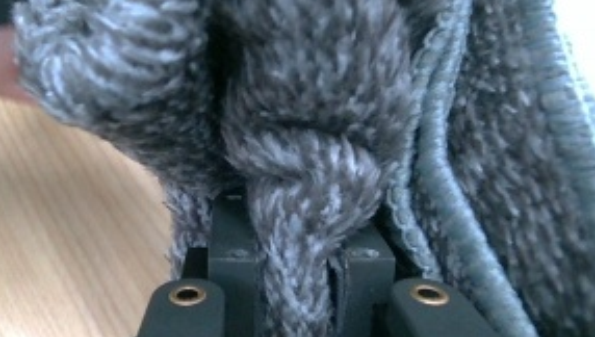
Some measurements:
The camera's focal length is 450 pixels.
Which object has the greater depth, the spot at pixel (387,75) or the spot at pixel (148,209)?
spot at pixel (148,209)

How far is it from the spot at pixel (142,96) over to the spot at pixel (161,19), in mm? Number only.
12

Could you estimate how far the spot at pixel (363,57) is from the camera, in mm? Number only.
74

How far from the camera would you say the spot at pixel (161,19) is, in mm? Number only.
66

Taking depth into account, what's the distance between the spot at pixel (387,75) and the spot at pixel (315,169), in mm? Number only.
19

